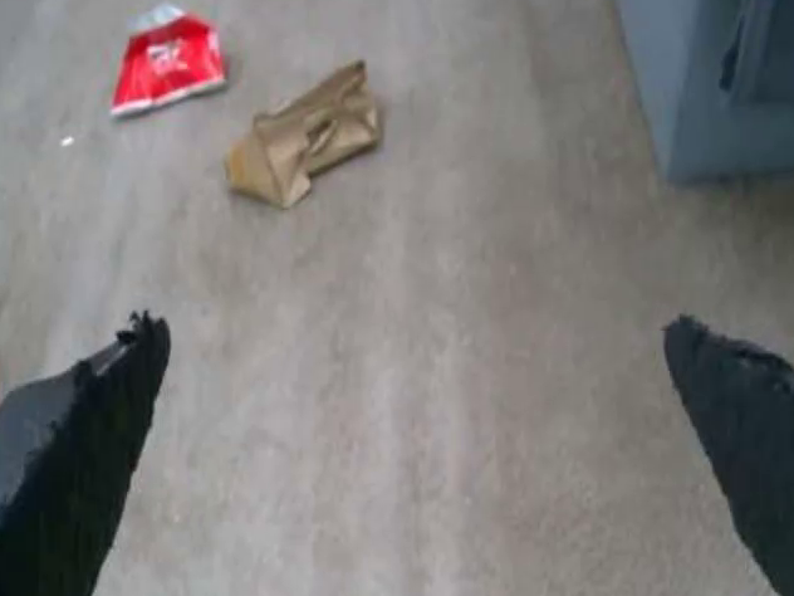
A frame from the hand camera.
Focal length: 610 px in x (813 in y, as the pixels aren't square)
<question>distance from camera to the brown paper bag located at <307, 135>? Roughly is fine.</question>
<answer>68 cm</answer>
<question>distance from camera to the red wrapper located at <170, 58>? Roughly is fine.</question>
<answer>81 cm</answer>
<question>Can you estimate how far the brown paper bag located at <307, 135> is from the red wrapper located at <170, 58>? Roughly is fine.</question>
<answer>26 cm</answer>
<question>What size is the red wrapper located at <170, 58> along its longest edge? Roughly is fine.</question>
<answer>15 cm</answer>
